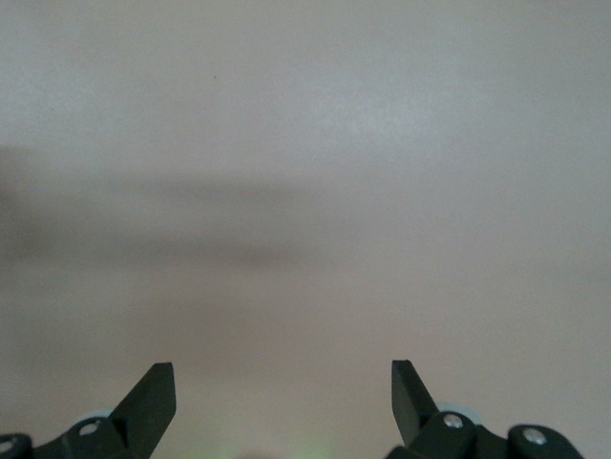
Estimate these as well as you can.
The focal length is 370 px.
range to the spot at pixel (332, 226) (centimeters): 58.3
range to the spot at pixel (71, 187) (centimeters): 57.1
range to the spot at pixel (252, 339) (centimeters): 62.8
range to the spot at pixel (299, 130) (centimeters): 54.9
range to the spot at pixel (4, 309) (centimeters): 61.7
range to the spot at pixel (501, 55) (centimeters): 52.0
